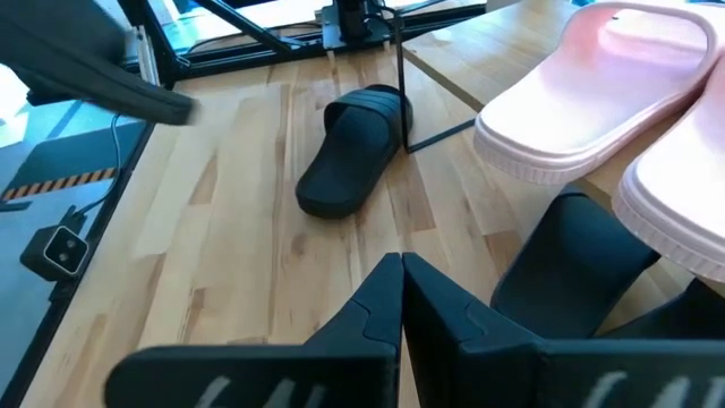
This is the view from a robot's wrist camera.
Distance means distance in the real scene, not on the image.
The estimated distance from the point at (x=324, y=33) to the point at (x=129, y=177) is 42.9 cm.
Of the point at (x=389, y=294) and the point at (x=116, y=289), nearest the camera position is the point at (x=389, y=294).
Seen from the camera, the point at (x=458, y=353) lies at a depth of 5.8 cm.
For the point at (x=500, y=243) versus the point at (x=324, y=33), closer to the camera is the point at (x=500, y=243).
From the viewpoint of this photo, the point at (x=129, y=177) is 51.6 cm away.
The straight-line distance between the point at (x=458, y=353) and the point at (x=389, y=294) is 2.2 cm.
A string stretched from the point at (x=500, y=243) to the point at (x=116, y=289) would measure 40.7 cm.
